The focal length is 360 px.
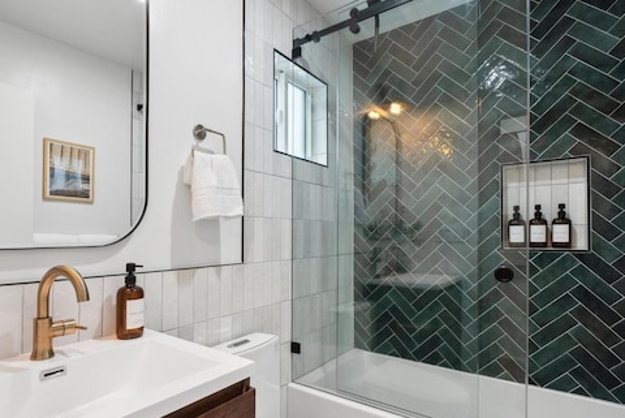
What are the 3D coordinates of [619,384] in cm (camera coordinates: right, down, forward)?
(146, 85, 181)

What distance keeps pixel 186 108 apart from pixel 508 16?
1.29 meters

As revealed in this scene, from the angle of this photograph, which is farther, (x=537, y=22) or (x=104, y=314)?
(x=537, y=22)

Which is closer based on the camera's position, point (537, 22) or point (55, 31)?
point (55, 31)

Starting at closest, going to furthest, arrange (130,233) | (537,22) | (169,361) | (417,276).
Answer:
1. (169,361)
2. (130,233)
3. (417,276)
4. (537,22)

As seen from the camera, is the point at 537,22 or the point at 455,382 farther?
the point at 537,22

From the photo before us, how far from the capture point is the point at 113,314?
3.39 ft

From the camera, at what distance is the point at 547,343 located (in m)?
1.97

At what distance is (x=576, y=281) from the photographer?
1.95 m

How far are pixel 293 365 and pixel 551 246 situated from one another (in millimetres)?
1493

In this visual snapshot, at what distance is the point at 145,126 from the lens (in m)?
1.18

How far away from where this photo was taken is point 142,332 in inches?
39.9

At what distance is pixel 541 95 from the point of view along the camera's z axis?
6.88 feet

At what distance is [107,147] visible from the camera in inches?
42.4

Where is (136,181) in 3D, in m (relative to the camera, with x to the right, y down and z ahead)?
(-0.58, -0.09, 1.14)

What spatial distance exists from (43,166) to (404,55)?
62.6 inches

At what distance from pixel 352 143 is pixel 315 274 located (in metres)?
0.71

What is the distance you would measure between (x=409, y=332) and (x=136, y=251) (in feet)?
4.48

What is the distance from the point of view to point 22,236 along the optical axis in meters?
0.86

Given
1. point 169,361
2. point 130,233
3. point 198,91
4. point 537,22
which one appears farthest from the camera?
point 537,22

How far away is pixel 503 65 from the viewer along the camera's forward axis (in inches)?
61.0

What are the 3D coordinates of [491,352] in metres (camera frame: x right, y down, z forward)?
(0.73, 0.60, 1.52)

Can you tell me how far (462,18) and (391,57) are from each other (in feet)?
1.10
